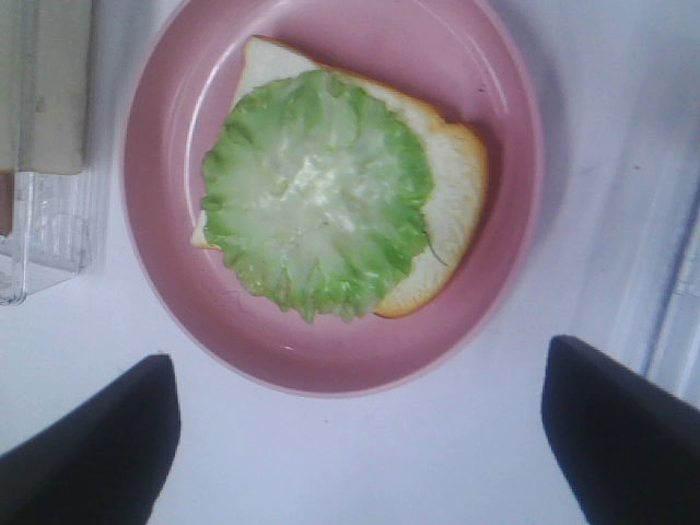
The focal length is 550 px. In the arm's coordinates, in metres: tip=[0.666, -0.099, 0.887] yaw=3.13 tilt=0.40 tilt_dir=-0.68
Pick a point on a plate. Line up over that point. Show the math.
Plate: pixel (445, 51)
Spot straight below the gripper: (433, 280)
Gap right in the image ~ 0.001 m
Gap up in the image ~ 0.098 m
Image right, in the arm's axes = (cos(yaw), sin(yaw)) = (cos(3.13), sin(3.13)) = (-1.000, 0.012)
Image up, in the arm's axes = (-sin(yaw), cos(yaw)) = (-0.012, -1.000)
Move = gap right * image right + gap up * image up = 0.001 * (-1.000, 0.012) + 0.098 * (-0.012, -1.000) = (-0.002, -0.098) m
Target = tip + move = (0.666, -0.099) + (-0.002, -0.098) = (0.664, -0.197) m
Distance to move = sqrt((-0.002)**2 + (-0.098)**2) = 0.098 m
Lined up to begin with (within 0.02 m)? 0.098 >= 0.02, so no
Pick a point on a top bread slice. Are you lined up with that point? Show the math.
Top bread slice: pixel (455, 152)
Spot straight below the gripper: (433, 280)
Gap right in the image ~ 0.008 m
Gap up in the image ~ 0.055 m
Image right, in the arm's axes = (cos(yaw), sin(yaw)) = (cos(3.13), sin(3.13)) = (-1.000, 0.012)
Image up, in the arm's axes = (-sin(yaw), cos(yaw)) = (-0.012, -1.000)
Move = gap right * image right + gap up * image up = 0.008 * (-1.000, 0.012) + 0.055 * (-0.012, -1.000) = (-0.009, -0.055) m
Target = tip + move = (0.666, -0.099) + (-0.009, -0.055) = (0.657, -0.154) m
Distance to move = sqrt((-0.009)**2 + (-0.055)**2) = 0.056 m
Lined up (within 0.02 m)? 0.056 >= 0.02, so no
